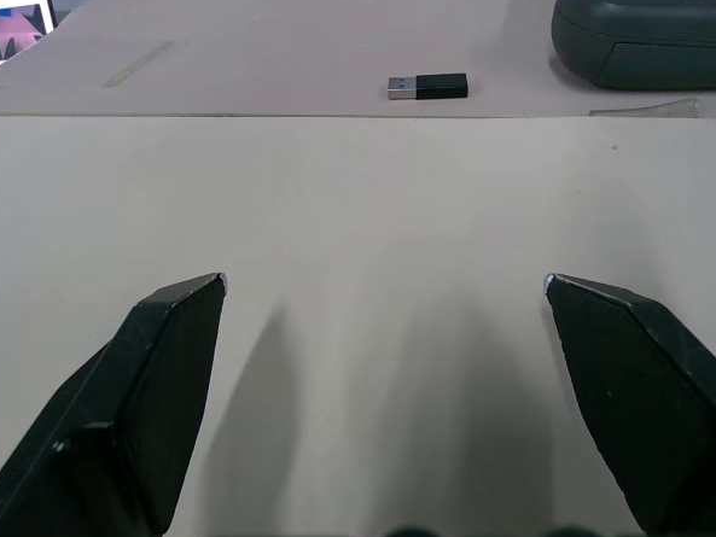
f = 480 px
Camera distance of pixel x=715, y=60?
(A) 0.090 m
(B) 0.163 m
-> B
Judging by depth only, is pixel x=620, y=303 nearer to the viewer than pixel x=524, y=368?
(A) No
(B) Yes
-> B
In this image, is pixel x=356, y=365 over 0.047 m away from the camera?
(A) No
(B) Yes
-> B
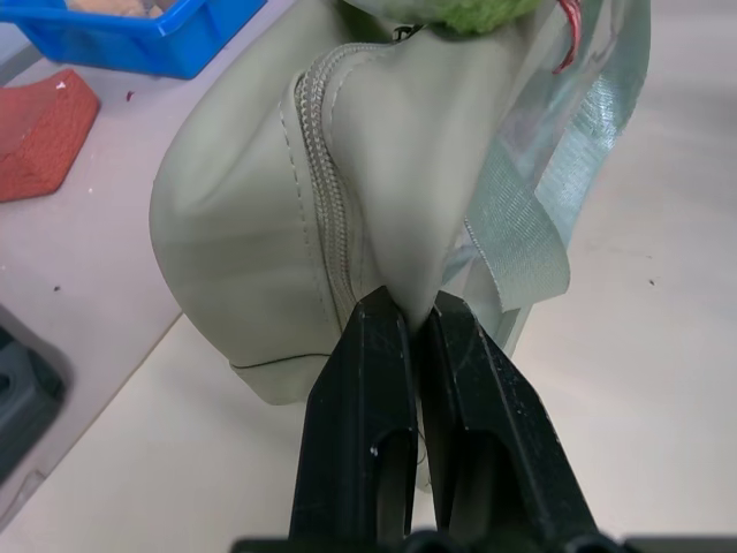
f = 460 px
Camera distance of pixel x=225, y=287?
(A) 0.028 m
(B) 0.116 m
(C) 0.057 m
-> B
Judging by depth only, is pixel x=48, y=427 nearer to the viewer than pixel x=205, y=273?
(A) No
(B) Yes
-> A
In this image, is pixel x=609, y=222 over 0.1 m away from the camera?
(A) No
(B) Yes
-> B
